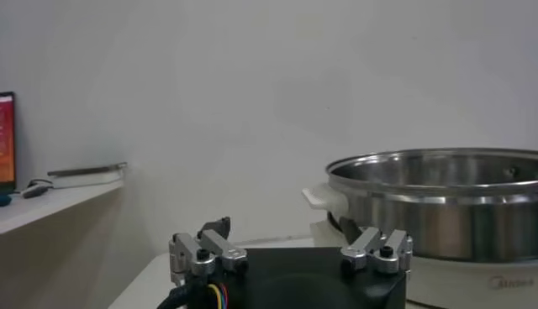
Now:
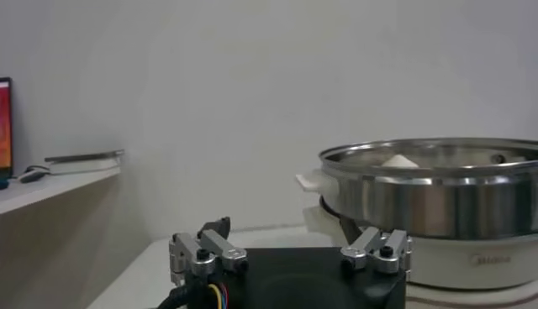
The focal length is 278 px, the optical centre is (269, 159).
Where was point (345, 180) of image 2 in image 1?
[353, 197]
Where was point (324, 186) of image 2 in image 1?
[332, 203]
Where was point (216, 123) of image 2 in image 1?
[219, 135]
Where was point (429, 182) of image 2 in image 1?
[443, 201]
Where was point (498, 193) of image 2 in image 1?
[517, 213]
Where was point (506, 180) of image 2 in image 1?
[526, 199]
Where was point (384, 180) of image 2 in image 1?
[395, 198]
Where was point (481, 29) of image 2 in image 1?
[487, 36]
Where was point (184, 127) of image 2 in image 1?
[187, 139]
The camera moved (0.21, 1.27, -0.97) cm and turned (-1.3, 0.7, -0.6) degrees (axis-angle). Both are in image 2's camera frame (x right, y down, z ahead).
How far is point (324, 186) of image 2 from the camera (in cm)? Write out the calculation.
Match in image 1: (332, 203)
Lens distortion: small
With the camera's turn undone = (332, 203) rotated by (1.3, -0.7, 0.6) degrees = (328, 197)
Parallax in y = 197 - 186 = 11 px
Pixels from centre = 197 - 159 = 38 px
Depth = (focal length · move down - pixels from centre · move ahead) / parallax = (278 · 1.27 - 38 · (-0.97)) / 11 = (353.06 - (-36.86)) / 11 = 389.92 / 11 = 35.4 cm
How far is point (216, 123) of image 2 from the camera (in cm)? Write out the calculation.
Match in image 1: (219, 135)
Lens distortion: small
With the camera's turn undone = (219, 135) rotated by (1.3, -0.7, 0.6) degrees = (216, 128)
Parallax in y = 128 - 123 = 5 px, too small to triangulate
Depth by eye ≈ 69.8 cm
